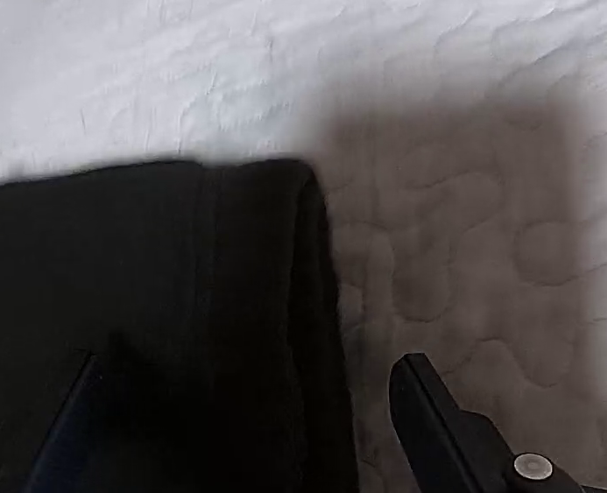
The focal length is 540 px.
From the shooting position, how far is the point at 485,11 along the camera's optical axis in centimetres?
14.8

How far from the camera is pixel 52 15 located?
27.4cm

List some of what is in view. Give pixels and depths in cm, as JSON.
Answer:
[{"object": "pants", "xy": [142, 266], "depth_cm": 12.6}]

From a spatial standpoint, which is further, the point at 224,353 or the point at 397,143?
the point at 397,143

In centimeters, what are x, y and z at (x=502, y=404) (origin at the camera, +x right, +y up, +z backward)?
(4.8, -3.8, -12.0)

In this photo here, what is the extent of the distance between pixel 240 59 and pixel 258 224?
9.6cm

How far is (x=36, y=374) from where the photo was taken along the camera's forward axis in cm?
13.8

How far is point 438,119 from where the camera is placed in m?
0.147

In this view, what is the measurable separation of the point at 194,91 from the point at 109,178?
0.232 ft

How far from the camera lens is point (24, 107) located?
0.254 meters

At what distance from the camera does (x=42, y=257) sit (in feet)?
0.470

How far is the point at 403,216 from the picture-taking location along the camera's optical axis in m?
0.144

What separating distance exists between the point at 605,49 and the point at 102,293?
0.497 feet

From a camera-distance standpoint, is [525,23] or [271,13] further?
[271,13]

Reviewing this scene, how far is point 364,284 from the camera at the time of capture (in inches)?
5.70

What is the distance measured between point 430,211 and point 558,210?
0.034 m

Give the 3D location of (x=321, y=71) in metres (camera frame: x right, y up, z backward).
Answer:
(0.007, 0.057, -0.171)

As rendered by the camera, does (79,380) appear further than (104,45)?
No
